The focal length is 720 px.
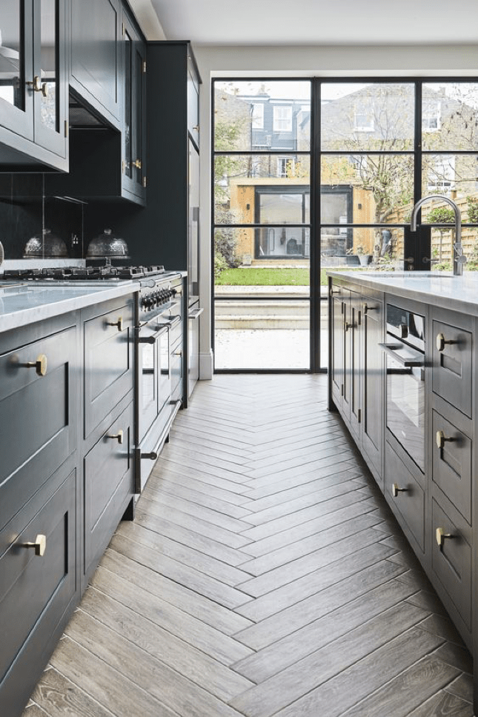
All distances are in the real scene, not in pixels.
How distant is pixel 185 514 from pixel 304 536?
48cm

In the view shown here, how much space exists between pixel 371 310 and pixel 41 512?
70.6 inches

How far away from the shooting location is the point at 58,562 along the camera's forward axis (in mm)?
1611

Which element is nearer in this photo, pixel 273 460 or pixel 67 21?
pixel 67 21

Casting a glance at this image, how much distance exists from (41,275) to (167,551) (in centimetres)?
121

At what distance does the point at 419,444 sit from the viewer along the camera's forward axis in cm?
201

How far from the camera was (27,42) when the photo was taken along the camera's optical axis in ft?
7.33

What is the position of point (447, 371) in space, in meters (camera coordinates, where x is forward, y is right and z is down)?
(1.74, 0.50, 0.03)

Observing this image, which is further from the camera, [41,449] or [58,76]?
[58,76]

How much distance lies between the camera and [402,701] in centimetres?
149

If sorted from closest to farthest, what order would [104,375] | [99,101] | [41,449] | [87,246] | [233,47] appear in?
[41,449] → [104,375] → [99,101] → [87,246] → [233,47]

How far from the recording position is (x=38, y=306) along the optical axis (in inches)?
52.7

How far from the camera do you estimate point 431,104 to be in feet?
19.7

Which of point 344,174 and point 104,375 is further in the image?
point 344,174

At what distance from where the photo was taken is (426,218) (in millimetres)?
6102

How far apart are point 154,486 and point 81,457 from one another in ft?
4.03

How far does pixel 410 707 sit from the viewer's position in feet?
4.79

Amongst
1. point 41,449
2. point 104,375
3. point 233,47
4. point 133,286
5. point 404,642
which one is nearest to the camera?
point 41,449

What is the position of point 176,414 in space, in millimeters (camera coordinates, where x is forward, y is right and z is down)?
(4230, -370, 329)

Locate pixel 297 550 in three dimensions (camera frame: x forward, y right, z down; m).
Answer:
(2.32, 0.19, 0.62)

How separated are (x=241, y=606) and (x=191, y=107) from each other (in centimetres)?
397

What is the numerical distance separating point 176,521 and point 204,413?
77.3 inches

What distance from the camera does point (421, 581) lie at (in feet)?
6.77
